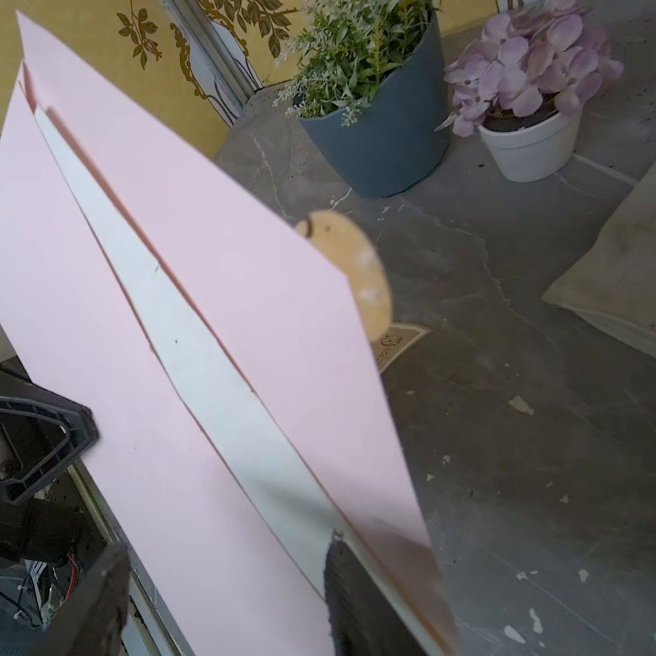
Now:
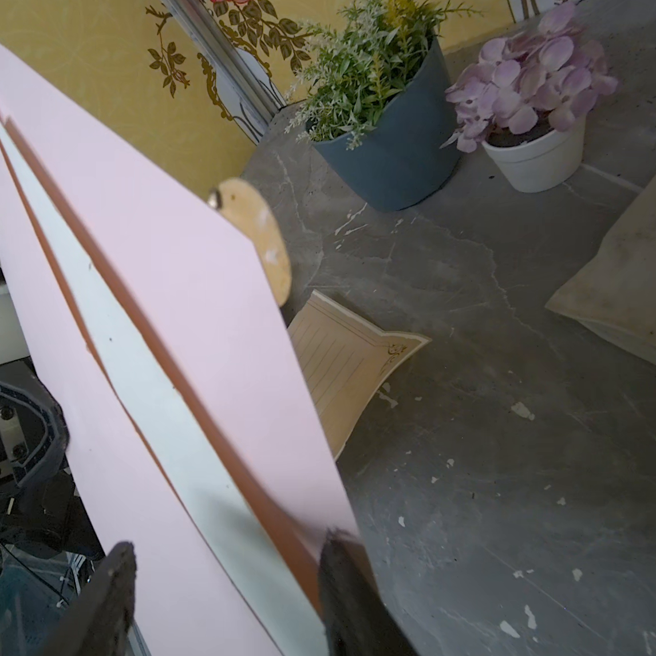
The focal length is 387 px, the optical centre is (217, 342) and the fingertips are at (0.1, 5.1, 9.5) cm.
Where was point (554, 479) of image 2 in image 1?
[556, 476]
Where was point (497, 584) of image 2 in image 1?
[499, 587]
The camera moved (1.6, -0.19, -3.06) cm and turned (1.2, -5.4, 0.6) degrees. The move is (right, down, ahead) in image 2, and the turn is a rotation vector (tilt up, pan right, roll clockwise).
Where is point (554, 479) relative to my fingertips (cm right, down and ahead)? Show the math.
Match in image 1: (556, 476)
Lens distortion: small
With the camera's turn undone = (556, 476) rotated by (-1.2, 5.4, -0.6) degrees = (631, 494)
Shift in x = 631 - 554 = 77 px
Pixels from centre = 631 - 217 = 414 px
Depth = (focal length * move right - pixels from centre * move ahead) / shift = (387 * 1.6 - 414 * (-3.06)) / 77 = (619.2 - (-1266.84)) / 77 = 1886.04 / 77 = 24.5 cm
Right of the camera ≈ 21.3 cm
Down from the camera ≈ 8.1 cm
From the fingertips = (right, down, depth) - fingertips = (21.3, 8.1, 24.5) - (0.1, 5.1, 9.5) = (21.2, 3.0, 15.0) cm
Between the fingers? no
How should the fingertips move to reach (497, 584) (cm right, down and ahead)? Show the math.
Match in image 1: (499, 587)
Lens distortion: small
With the camera's turn undone = (499, 587) rotated by (-1.2, 5.4, -0.6) degrees = (567, 615)
Shift in x = 567 - 497 = 70 px
Pixels from centre = 567 - 217 = 350 px
Depth = (focal length * move right - pixels from centre * move ahead) / shift = (387 * 1.6 - 350 * (-3.06)) / 70 = (619.2 - (-1071)) / 70 = 1690.2 / 70 = 24.1 cm
Right of the camera ≈ 17.4 cm
Down from the camera ≈ 14.1 cm
From the fingertips = (right, down, depth) - fingertips = (17.4, 14.1, 24.1) - (0.1, 5.1, 9.5) = (17.3, 9.0, 14.6) cm
Between the fingers? no
